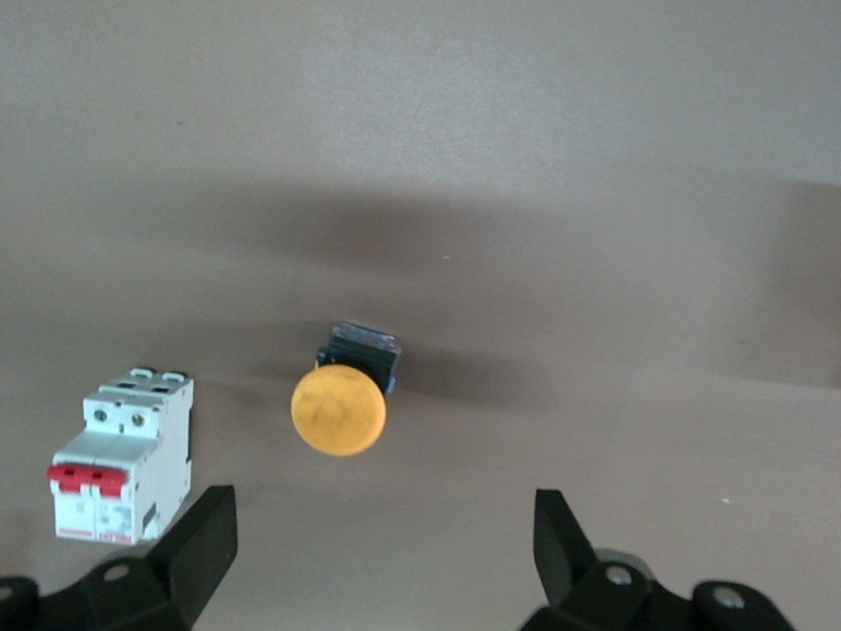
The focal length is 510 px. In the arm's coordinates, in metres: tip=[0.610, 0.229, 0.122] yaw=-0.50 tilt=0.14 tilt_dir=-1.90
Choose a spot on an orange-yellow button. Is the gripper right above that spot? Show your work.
Orange-yellow button: at (339, 409)
Where the gripper would land: (395, 385)
Error right in the image ≈ -0.021 m
Error up in the image ≈ 0.012 m (measured parallel to the ground, though from here the point appears below the landing spot)
Image right, in the arm's axes = (cos(yaw), sin(yaw)) = (cos(-0.50), sin(-0.50)) = (0.878, -0.479)
Image up, in the arm's axes = (-sin(yaw), cos(yaw)) = (0.479, 0.878)
Move = error right × image right + error up × image up = -0.021 × (0.878, -0.479) + 0.012 × (0.479, 0.878) = (-0.013, 0.021) m
New position = tip + move = (0.610, 0.229) + (-0.013, 0.021) = (0.597, 0.250) m
Distance to move = √((-0.013)² + 0.021²) = 0.025 m
Lined up (within 0.02 m)? 0.025 ≥ 0.02, so no
